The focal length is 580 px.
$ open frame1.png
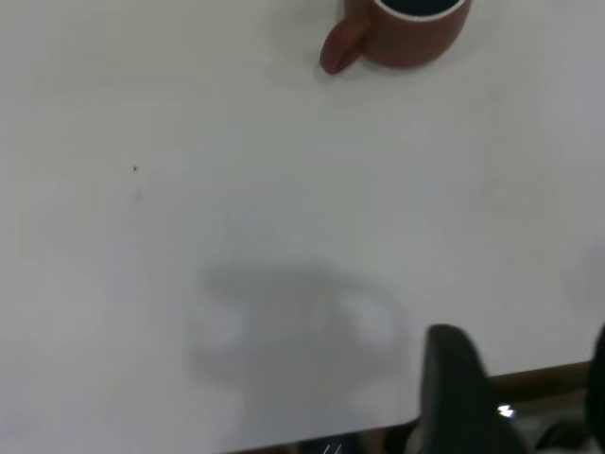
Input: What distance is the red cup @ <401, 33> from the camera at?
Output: 405 mm
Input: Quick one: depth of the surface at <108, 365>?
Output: 454 mm
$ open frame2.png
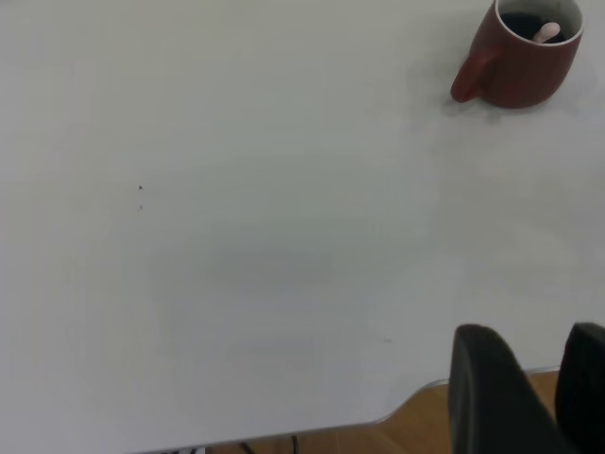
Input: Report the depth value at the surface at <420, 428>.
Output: 438 mm
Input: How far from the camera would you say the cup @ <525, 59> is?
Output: 501 mm
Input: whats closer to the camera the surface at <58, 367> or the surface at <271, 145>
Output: the surface at <58, 367>
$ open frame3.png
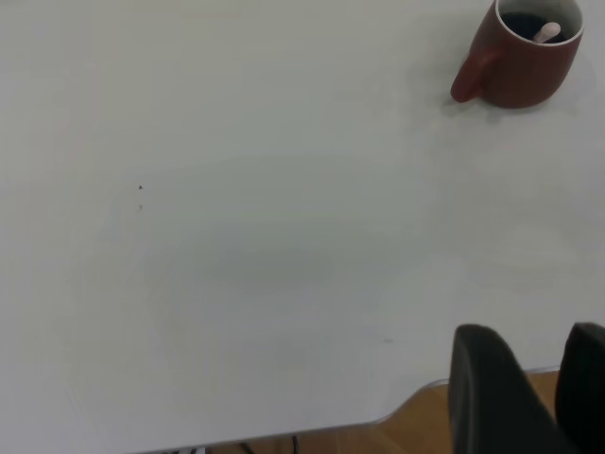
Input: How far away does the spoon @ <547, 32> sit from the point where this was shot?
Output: 519 mm
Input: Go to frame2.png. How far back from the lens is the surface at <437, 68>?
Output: 592 mm
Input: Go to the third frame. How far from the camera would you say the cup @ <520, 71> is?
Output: 513 mm
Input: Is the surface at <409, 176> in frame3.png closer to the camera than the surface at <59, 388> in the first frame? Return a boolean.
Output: false
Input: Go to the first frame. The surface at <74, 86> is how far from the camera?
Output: 476 mm
